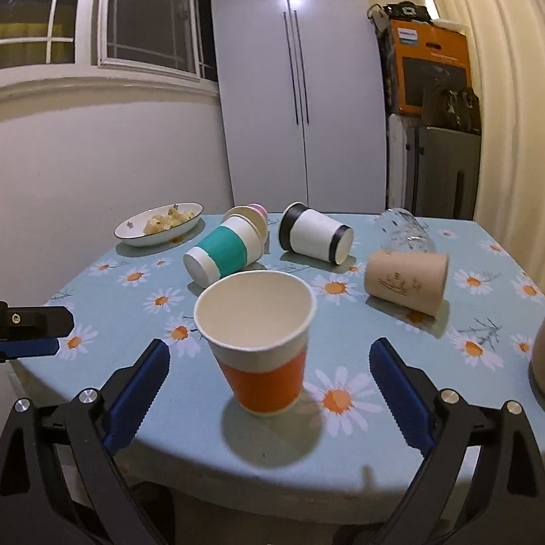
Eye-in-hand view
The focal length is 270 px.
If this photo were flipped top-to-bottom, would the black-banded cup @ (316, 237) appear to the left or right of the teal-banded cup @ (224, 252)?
right
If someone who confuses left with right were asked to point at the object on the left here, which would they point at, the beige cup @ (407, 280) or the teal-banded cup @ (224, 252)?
the beige cup
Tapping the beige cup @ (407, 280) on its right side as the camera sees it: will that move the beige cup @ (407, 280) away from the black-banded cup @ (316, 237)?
no
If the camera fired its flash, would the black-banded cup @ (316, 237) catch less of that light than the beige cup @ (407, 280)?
yes
